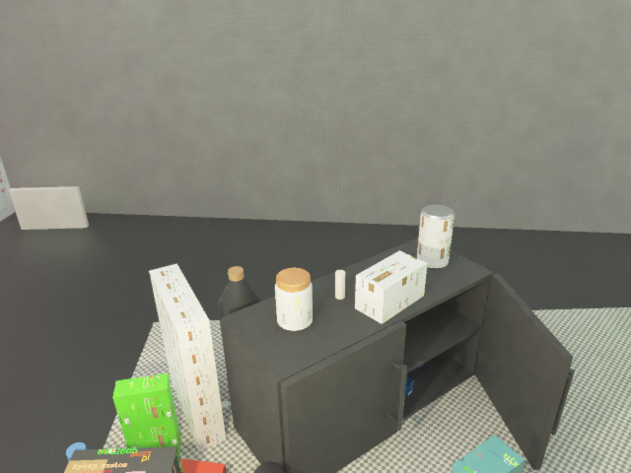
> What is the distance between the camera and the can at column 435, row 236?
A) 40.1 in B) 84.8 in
A
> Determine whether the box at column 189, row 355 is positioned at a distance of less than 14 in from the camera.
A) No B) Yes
A
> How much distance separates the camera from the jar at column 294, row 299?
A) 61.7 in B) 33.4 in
B
